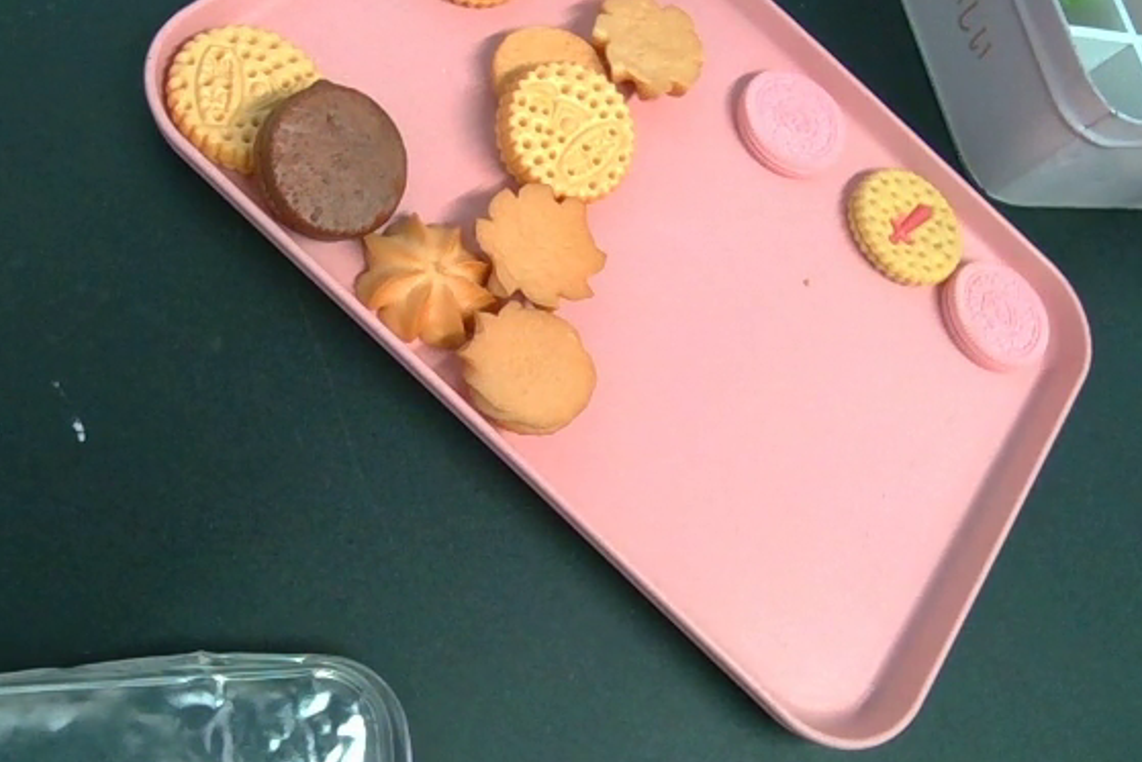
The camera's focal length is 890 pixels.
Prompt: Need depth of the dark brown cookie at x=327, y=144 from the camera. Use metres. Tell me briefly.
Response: About 0.249 m from the camera.

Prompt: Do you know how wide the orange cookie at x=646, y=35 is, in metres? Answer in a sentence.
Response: It measures about 0.041 m.

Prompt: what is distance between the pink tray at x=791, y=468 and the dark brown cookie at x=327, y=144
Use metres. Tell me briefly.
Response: About 0.177 m, straight-line.

